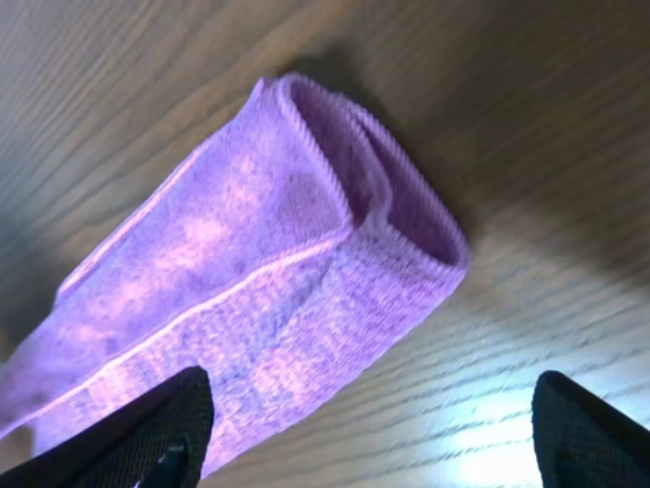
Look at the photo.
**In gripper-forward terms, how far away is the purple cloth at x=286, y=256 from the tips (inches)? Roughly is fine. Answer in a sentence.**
Along where the gripper points, the separation between its tips and the purple cloth at x=286, y=256 is 3 inches.

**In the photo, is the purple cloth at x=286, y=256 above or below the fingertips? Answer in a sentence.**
The purple cloth at x=286, y=256 appears above the fingertips in the photo.

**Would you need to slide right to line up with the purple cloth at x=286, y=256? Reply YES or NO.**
NO.

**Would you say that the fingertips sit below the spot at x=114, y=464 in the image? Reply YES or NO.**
NO.

